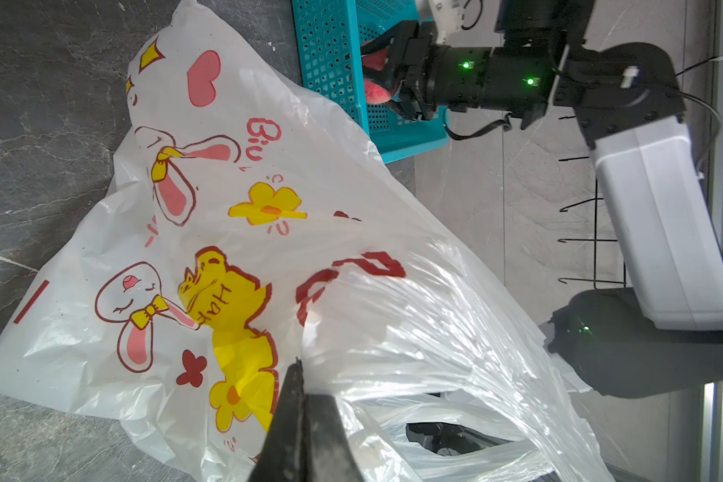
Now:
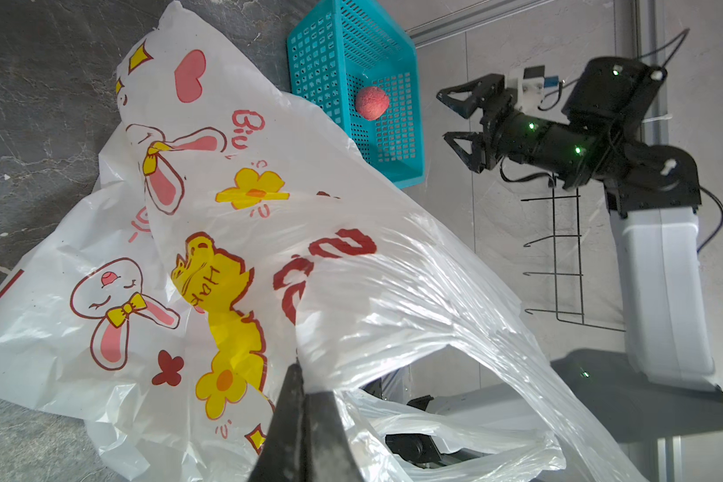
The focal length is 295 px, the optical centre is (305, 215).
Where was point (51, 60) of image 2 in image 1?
[18, 22]
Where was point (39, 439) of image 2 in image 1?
[48, 420]
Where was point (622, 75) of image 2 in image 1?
moved
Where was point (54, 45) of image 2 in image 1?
[20, 4]
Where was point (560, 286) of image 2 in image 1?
[600, 253]
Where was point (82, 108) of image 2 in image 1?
[59, 76]
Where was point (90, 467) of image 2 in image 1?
[103, 444]
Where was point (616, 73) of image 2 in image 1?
moved
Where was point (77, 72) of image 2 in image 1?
[50, 35]
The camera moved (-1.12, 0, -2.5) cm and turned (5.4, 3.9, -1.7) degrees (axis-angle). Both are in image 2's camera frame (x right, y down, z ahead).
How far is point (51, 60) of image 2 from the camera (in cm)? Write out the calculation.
Match in image 1: (18, 22)
Lens distortion: small, but non-square pixels can throw off triangulation
Estimated depth: about 21.0 cm
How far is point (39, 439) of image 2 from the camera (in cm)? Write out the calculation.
Match in image 1: (48, 420)
Lens distortion: small, but non-square pixels can throw off triangulation
Estimated depth: about 19.8 cm
